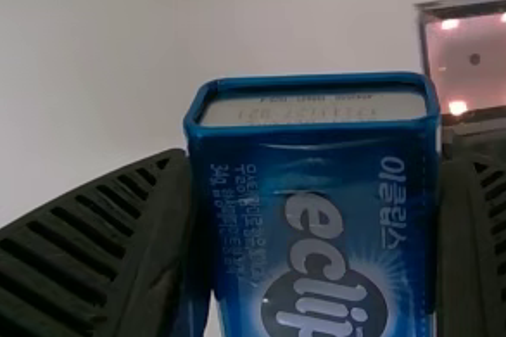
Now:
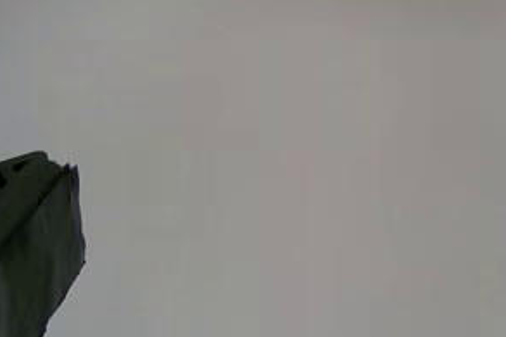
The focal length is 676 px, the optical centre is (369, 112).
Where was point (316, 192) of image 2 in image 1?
[70, 36]
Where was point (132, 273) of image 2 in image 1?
out of view
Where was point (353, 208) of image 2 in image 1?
[135, 55]
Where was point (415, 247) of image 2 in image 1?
hidden
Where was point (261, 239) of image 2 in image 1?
out of view
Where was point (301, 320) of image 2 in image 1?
hidden
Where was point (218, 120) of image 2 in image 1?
out of view
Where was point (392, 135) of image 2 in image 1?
out of view
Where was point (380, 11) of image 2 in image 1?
out of view
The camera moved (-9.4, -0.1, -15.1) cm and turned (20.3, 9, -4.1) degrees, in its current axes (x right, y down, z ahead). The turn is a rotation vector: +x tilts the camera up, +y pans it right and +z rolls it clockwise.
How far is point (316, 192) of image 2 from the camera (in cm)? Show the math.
In image 1: (70, 36)
Lens distortion: small
With the camera's turn undone = (70, 36) rotated by (-20.3, -9, 4.1) degrees = (-78, 255)
Shift in x = -78 − 316 = -394 px
Pixels from centre = -78 − 369 = -447 px
Depth = (focal length × move right − pixels from centre × move ahead) / shift = (676 × (-9.4) − (-447) × (-15.1)) / (-394) = (-6354.4 − 6749.7) / (-394) = -13104.1 / (-394) = 33.3 cm
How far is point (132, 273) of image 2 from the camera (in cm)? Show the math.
In image 1: out of view, so can't triangulate
Depth by eye ≈ 30.5 cm
